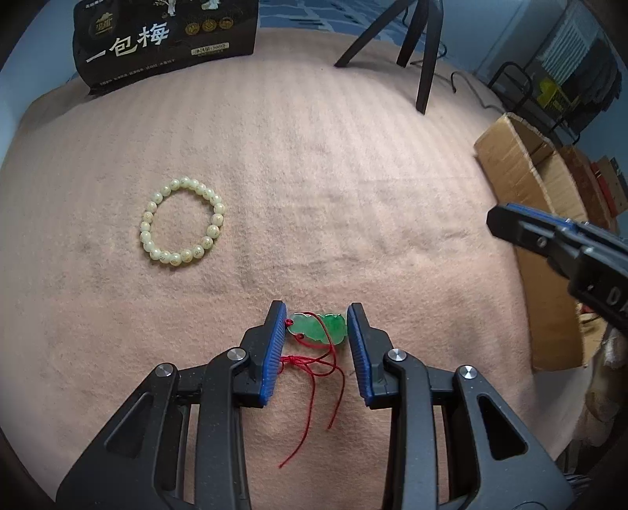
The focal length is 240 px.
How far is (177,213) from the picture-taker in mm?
136

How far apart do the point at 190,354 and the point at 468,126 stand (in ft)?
1.235

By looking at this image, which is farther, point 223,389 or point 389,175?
point 389,175

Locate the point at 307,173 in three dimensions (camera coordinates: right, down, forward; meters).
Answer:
(-0.005, -0.051, 0.162)

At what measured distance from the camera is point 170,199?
0.138 m

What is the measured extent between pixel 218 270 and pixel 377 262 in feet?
0.313

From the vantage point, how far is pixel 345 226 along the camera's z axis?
15.3 centimetres

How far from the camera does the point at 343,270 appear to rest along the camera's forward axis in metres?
0.141

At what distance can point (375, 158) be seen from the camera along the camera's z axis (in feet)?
0.592

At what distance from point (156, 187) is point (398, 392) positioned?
0.590 ft

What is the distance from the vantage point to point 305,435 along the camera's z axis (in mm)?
101

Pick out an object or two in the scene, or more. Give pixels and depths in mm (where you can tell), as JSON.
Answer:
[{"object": "pale bead bracelet", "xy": [181, 224]}, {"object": "green jade pendant", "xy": [319, 328], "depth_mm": 122}, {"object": "red cord", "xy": [314, 376]}]

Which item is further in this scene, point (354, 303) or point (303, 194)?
point (303, 194)

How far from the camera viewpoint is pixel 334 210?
156 mm

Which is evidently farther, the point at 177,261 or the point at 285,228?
the point at 285,228

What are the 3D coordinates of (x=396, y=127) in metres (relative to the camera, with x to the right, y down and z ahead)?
(0.079, -0.116, 0.204)

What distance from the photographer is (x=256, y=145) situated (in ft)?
0.542
